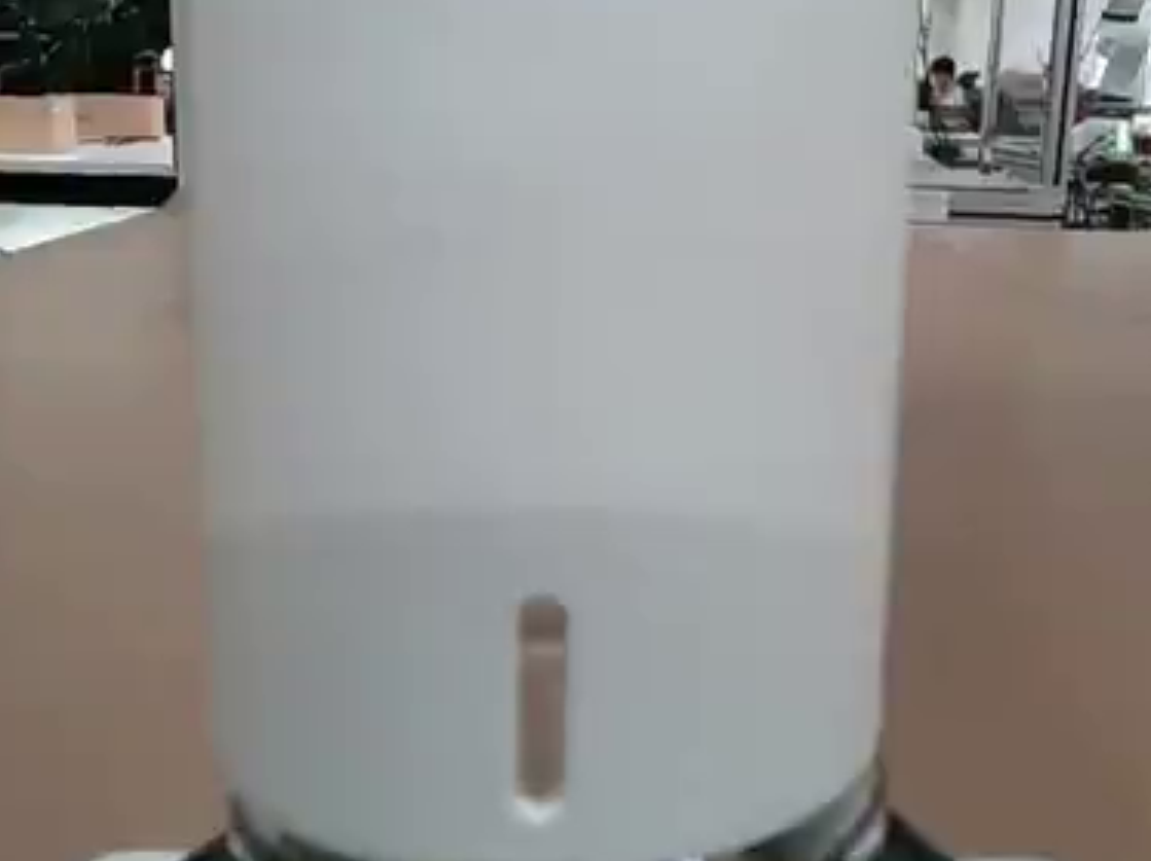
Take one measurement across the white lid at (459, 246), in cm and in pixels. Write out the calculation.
Actual size ≈ 6.2 cm
Opposite edges: (193, 250), (906, 241)
Size in pixels = √((906 - 193)² + (250 - 241)²) = 713 px
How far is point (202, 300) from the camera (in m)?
0.104
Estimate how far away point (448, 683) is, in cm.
9.6
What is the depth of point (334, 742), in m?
0.099
